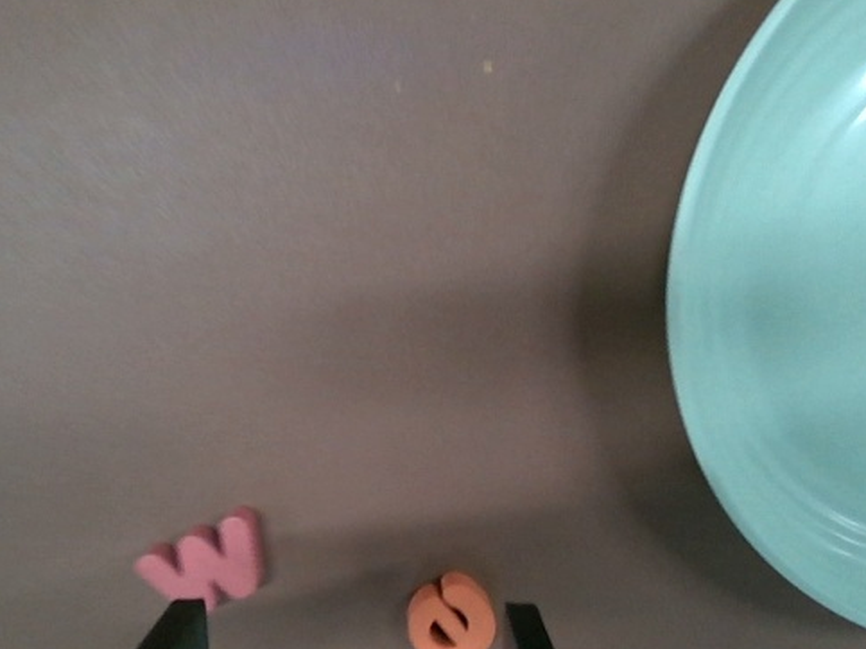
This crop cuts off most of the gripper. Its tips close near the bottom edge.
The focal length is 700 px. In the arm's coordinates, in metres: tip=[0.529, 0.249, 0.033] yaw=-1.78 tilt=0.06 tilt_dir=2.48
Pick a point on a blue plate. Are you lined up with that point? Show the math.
Blue plate: pixel (820, 328)
Where the gripper would land: (370, 555)
Offset right in the picture ≈ 0.122 m
Offset up in the picture ≈ 0.068 m
Picture right, in the arm's axes = (cos(yaw), sin(yaw)) = (cos(-1.78), sin(-1.78)) = (-0.208, -0.978)
Picture up, in the arm's axes = (-sin(yaw), cos(yaw)) = (0.978, -0.208)
Move = offset right · picture right + offset up · picture up = 0.122 · (-0.208, -0.978) + 0.068 · (0.978, -0.208) = (0.041, -0.133) m
Target = tip + move = (0.529, 0.249) + (0.041, -0.133) = (0.570, 0.116) m
Distance to move = √(0.041² + (-0.133)²) = 0.139 m
Lined up (within 0.02 m)? 0.139 ≥ 0.02, so no
